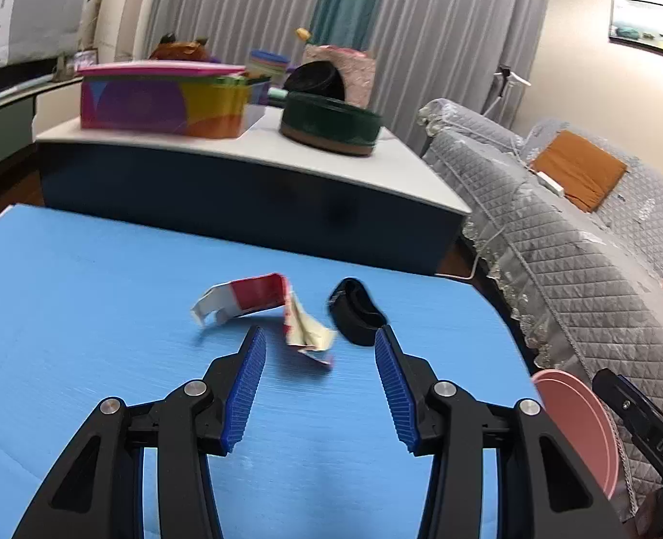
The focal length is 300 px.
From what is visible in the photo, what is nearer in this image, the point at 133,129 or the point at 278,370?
the point at 278,370

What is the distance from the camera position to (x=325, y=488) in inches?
6.08

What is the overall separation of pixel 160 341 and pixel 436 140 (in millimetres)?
1668

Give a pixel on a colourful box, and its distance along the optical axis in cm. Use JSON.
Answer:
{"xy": [162, 105], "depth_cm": 25.9}

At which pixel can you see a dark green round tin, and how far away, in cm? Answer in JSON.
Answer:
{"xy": [329, 124], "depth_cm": 34.1}

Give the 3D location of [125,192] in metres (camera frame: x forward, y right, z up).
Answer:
(0.282, -0.244, 0.090)

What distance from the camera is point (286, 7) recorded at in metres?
1.384

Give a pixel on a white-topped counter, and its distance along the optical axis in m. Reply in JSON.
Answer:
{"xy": [249, 156], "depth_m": 0.281}

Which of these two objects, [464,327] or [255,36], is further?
[255,36]

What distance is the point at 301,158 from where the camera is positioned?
0.312m

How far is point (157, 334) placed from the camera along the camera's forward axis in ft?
0.677

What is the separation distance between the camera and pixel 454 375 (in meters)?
0.259

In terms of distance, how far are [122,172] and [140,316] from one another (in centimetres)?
18.0

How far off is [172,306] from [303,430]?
15.1cm

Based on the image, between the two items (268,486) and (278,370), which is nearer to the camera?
(268,486)

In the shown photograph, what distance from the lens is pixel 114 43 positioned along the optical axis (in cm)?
97.3

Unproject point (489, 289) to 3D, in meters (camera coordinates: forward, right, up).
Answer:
(0.994, 0.585, -0.079)

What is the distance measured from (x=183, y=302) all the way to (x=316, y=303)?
126 millimetres

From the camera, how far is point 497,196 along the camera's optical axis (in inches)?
37.40

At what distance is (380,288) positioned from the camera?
0.335 meters

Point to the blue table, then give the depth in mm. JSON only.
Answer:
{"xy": [80, 320], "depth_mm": 183}
